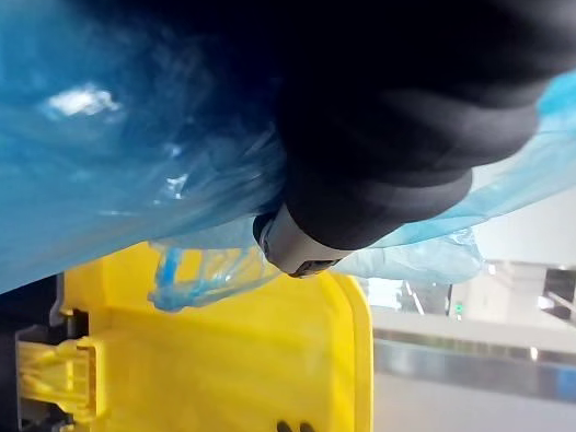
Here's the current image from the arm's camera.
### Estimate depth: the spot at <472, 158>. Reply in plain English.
The camera is separated from the spot at <472, 158> by 62 millimetres.

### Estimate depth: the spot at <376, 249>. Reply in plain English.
The camera is separated from the spot at <376, 249> by 143 millimetres.

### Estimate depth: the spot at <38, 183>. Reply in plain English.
The camera is separated from the spot at <38, 183> by 88 millimetres.

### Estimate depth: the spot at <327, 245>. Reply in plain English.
The camera is separated from the spot at <327, 245> by 94 millimetres.

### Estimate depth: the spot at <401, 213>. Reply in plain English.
The camera is separated from the spot at <401, 213> by 76 millimetres.

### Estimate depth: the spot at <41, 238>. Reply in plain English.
The camera is separated from the spot at <41, 238> by 99 millimetres.

